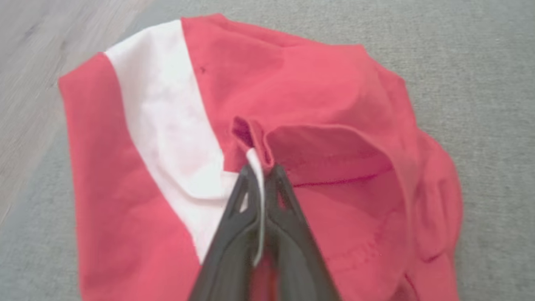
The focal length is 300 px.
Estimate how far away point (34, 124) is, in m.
0.70
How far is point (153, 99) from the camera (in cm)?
13.1
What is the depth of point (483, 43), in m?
0.17
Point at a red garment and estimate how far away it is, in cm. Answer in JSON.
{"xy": [334, 92], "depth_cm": 11.4}
